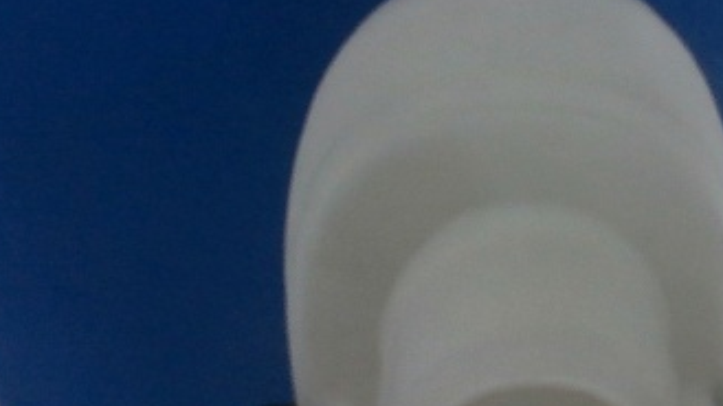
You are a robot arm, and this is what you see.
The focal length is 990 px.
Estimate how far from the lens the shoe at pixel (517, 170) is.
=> 0.123 meters from the camera.
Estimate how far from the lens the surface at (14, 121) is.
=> 0.140 meters from the camera.
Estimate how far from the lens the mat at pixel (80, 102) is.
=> 0.138 meters from the camera.
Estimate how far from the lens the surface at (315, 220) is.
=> 0.129 meters from the camera.
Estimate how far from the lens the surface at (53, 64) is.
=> 0.136 meters from the camera.
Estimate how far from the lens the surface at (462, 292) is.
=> 0.118 meters from the camera.
